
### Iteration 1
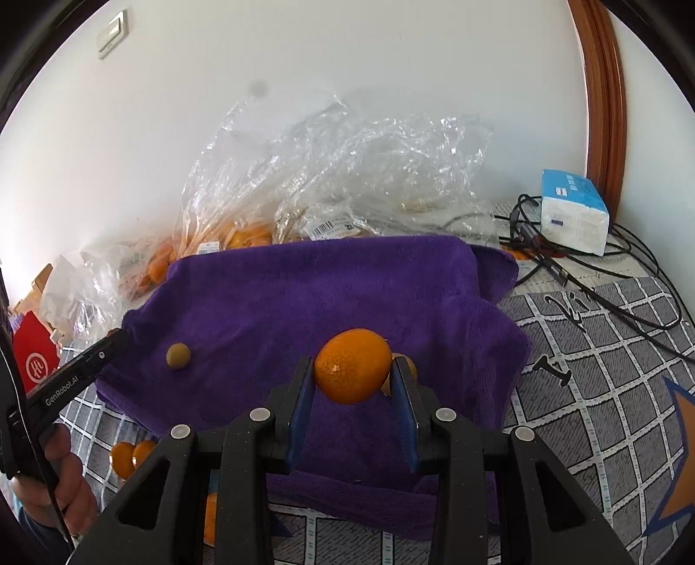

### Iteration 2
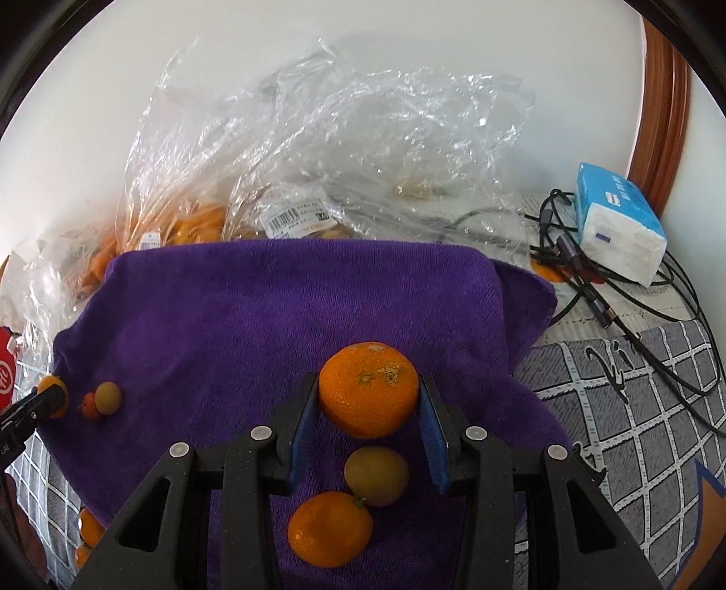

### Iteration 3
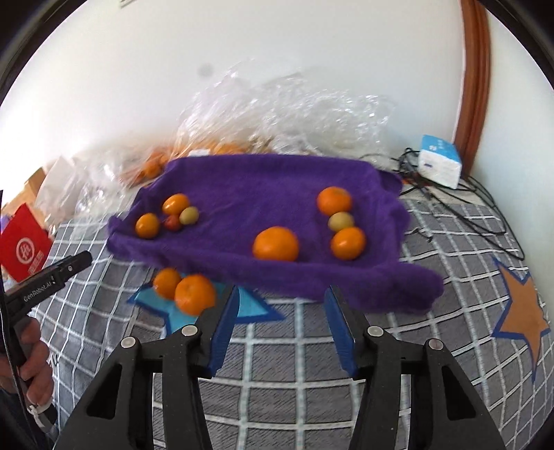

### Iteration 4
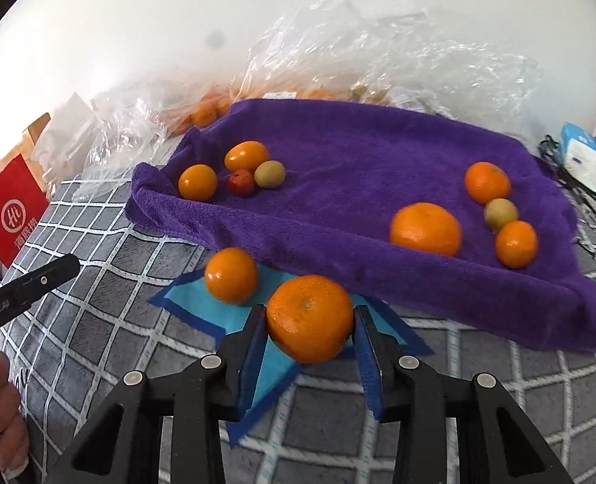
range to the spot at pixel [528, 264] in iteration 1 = 0.229 m
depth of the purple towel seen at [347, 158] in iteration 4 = 0.238 m
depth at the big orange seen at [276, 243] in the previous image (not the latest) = 0.191 m
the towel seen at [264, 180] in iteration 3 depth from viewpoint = 0.325 m
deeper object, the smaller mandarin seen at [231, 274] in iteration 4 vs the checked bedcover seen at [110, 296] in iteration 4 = the checked bedcover
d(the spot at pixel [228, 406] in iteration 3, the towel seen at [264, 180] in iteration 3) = 0.298 m
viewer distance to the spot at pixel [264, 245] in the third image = 0.193 m
